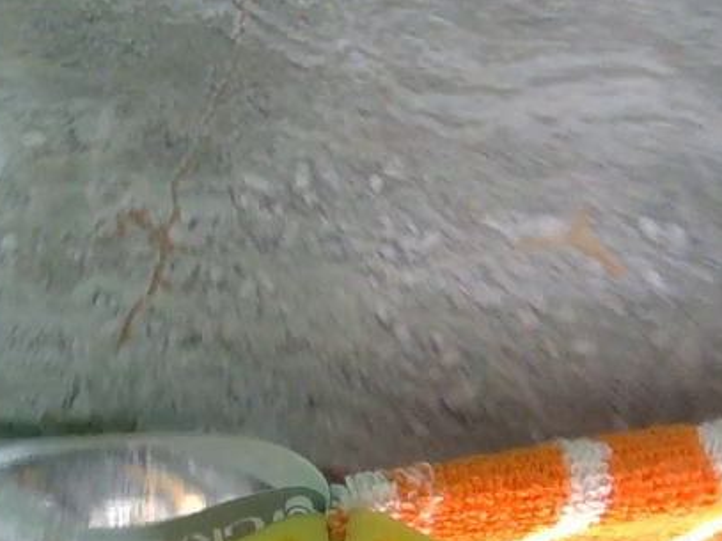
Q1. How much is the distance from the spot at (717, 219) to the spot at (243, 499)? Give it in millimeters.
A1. 92 millimeters

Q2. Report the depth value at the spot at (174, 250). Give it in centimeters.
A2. 10 centimeters

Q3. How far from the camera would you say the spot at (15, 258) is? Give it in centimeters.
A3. 9 centimeters

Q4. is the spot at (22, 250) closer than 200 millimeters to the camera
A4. yes

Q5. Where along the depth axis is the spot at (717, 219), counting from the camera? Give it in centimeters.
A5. 12 centimeters

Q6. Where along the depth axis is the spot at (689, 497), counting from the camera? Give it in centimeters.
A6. 11 centimeters

